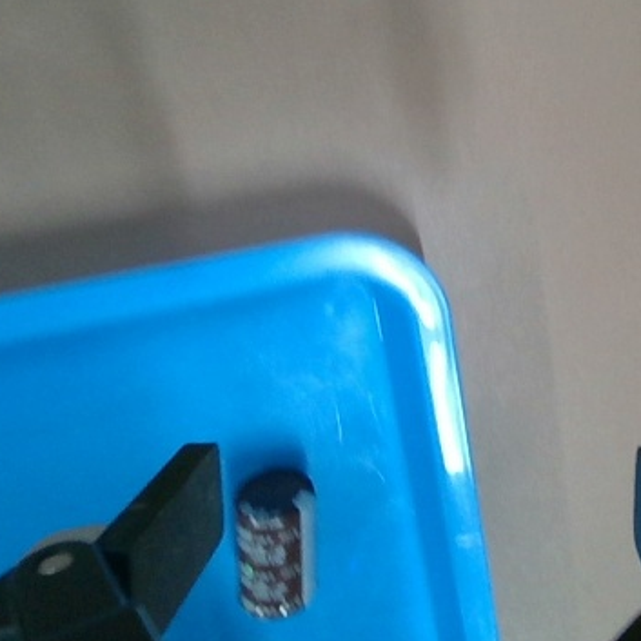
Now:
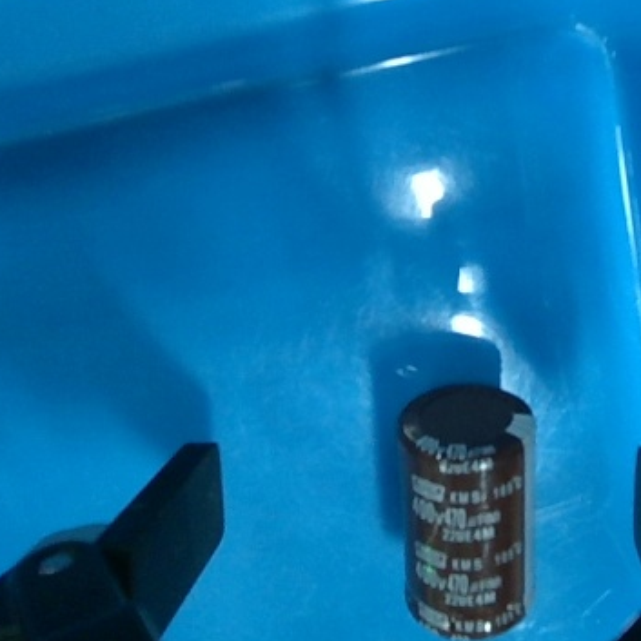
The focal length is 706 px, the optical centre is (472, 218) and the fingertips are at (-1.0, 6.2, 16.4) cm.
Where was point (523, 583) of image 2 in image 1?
[302, 589]
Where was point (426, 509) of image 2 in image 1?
[244, 545]
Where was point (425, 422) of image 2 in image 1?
[249, 493]
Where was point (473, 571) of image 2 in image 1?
[269, 581]
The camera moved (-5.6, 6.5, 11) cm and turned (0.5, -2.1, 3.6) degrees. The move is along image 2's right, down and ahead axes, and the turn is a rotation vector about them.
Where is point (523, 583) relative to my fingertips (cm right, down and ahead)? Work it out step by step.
In image 1: (302, 589)
Lens distortion: small
Without the rotation = (302, 589) rotated by (-0.5, 2.1, -3.6) degrees = (352, 603)
Shift in x = 352 − 523 = -171 px
Pixels from centre = 352 − 472 = -120 px
Depth = (focal length × move right − pixels from centre × move ahead) ÷ shift = (706 × (-5.6) − (-120) × 11) ÷ (-171) = (-3953.6 − (-1320)) ÷ (-171) = -2633.6 ÷ (-171) = 15.4 cm
Right of the camera = (x − centre x) × depth ÷ focal length = (523 − 472) × 15.4 ÷ 706 = 1.1 cm
Down from the camera = (y − centre y) × depth ÷ focal length = (583 − 218) × 15.4 ÷ 706 = 8.0 cm
Offset = (right, down, depth) − fingertips = (1.1, 8.0, 15.4) − (-1.0, 6.2, 16.4) = (2.1, 1.8, -1.0) cm
Between the fingers? maybe
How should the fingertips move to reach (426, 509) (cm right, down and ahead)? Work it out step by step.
In image 1: (244, 545)
Lens distortion: small
Without the rotation = (244, 545) rotated by (-0.5, 2.1, -3.6) degrees = (292, 562)
Shift in x = 292 − 426 = -134 px
Pixels from centre = 292 − 472 = -180 px
Depth = (focal length × move right − pixels from centre × move ahead) ÷ shift = (706 × (-5.6) − (-180) × 11) ÷ (-134) = (-3953.6 − (-1980)) ÷ (-134) = -1973.6 ÷ (-134) = 14.7 cm
Right of the camera = (x − centre x) × depth ÷ focal length = (426 − 472) × 14.7 ÷ 706 = -1.0 cm
Down from the camera = (y − centre y) × depth ÷ focal length = (509 − 218) × 14.7 ÷ 706 = 6.1 cm
Offset = (right, down, depth) − fingertips = (-1.0, 6.1, 14.7) − (-1.0, 6.2, 16.4) = (0.0, -0.1, -1.7) cm
Between the fingers? yes
